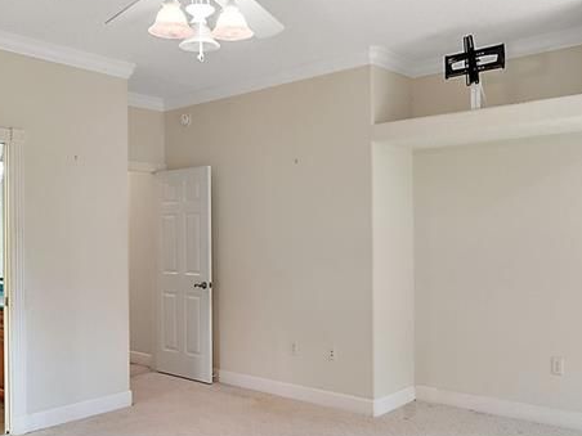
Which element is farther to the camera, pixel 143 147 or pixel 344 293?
pixel 143 147

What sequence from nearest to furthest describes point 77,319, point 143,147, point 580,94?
1. point 580,94
2. point 77,319
3. point 143,147

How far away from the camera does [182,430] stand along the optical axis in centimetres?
424

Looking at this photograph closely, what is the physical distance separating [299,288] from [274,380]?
2.72 ft

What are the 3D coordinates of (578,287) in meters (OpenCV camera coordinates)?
(1.95, 0.48, 4.19)

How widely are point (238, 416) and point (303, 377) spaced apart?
698 millimetres

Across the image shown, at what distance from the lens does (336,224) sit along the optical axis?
484 centimetres

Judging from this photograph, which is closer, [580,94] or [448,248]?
[580,94]

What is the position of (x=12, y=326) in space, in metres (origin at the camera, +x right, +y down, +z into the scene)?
(-1.89, 0.74, 4.19)

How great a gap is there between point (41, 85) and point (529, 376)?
13.3ft

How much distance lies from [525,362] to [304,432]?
5.48 feet

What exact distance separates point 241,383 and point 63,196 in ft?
7.32

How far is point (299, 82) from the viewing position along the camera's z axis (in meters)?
5.08

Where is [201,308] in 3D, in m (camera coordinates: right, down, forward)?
(-0.81, 0.83, 5.62)

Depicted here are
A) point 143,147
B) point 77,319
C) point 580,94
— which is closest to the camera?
point 580,94

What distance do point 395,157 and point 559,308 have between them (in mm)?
1622

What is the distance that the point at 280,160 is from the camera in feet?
17.1

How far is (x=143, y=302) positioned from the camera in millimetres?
6466

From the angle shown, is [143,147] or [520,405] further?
[143,147]

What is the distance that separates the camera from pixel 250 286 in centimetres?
542

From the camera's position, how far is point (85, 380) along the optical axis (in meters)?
4.60

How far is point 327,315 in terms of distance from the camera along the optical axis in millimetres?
4890

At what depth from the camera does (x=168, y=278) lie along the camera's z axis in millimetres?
5950
